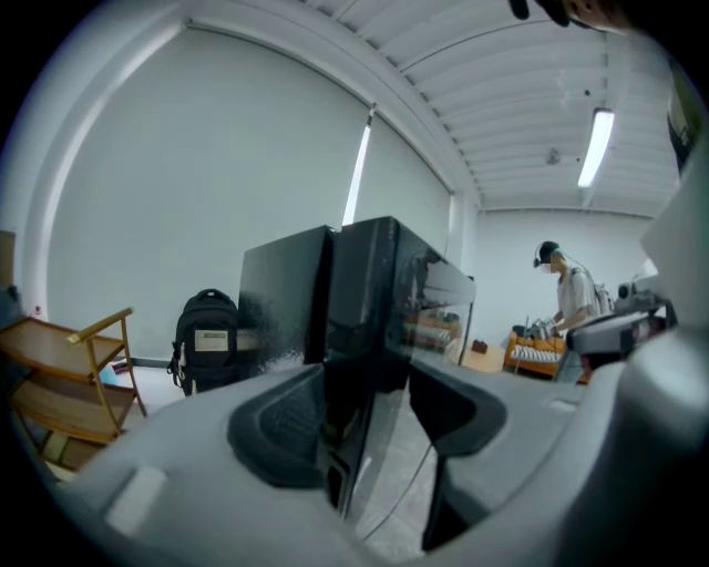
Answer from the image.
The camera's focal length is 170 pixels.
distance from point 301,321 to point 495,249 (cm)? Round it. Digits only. 329
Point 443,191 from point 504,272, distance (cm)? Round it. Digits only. 170
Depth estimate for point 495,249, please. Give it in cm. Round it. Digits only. 235
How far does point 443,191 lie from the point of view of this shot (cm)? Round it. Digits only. 190
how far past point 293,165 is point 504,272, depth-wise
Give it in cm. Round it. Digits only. 149
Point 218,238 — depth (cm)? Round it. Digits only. 61
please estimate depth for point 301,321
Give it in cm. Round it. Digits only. 11
